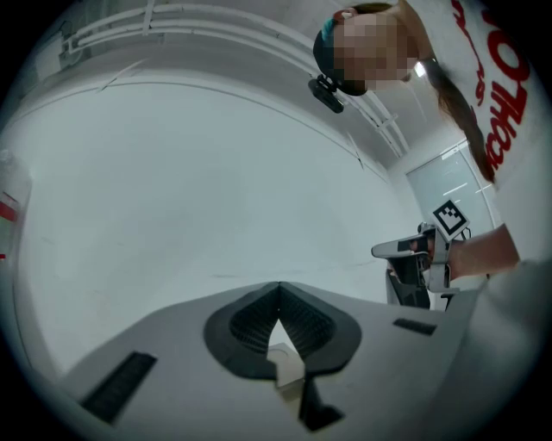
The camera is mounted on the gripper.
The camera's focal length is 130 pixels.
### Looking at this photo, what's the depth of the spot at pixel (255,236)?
approx. 0.437 metres

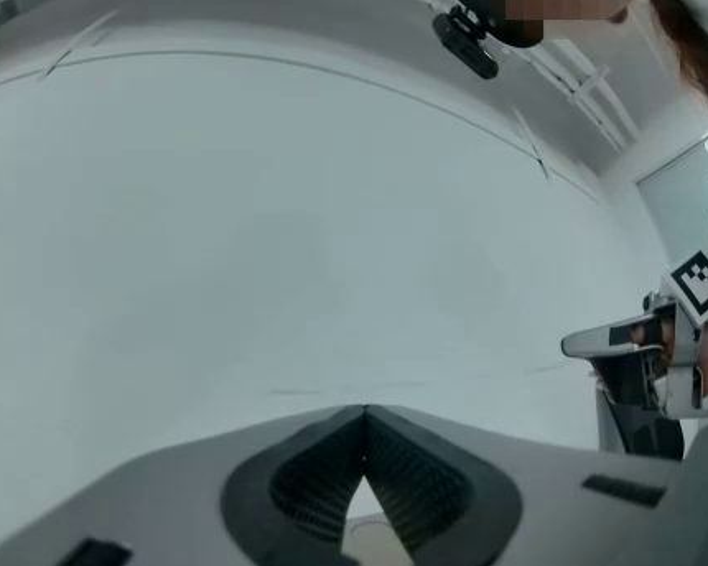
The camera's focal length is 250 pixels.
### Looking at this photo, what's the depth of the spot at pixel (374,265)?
approx. 0.542 metres

